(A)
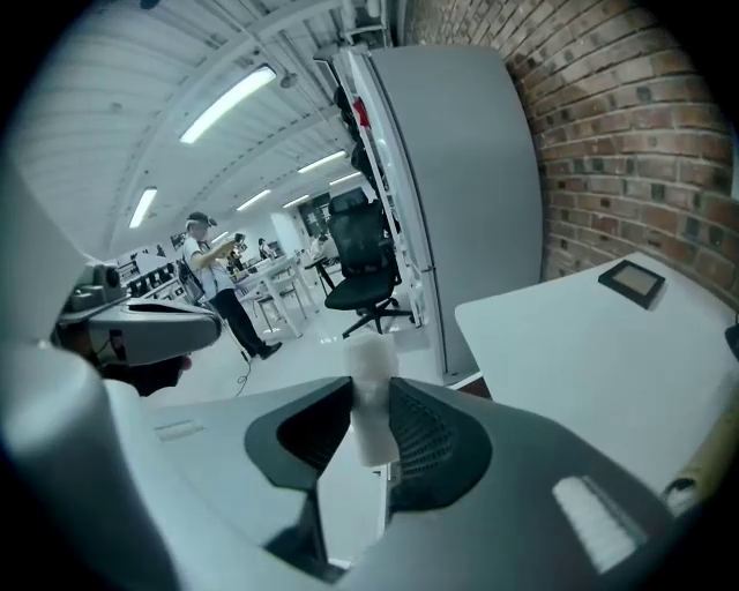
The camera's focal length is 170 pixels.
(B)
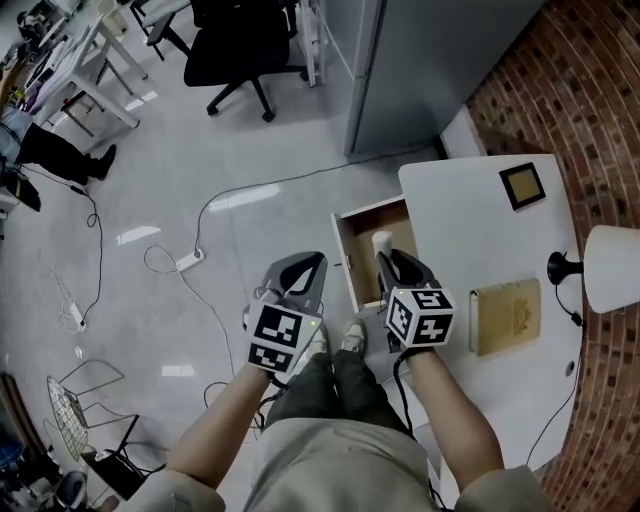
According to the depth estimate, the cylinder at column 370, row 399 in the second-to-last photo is 4 in from the camera.
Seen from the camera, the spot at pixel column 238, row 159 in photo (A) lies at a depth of 91 in.
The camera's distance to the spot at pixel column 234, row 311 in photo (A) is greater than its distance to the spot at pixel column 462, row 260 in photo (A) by 30 in.
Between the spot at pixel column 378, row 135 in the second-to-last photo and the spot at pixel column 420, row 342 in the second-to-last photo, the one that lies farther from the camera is the spot at pixel column 420, row 342 in the second-to-last photo.
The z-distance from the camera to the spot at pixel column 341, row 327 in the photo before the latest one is 69 in.
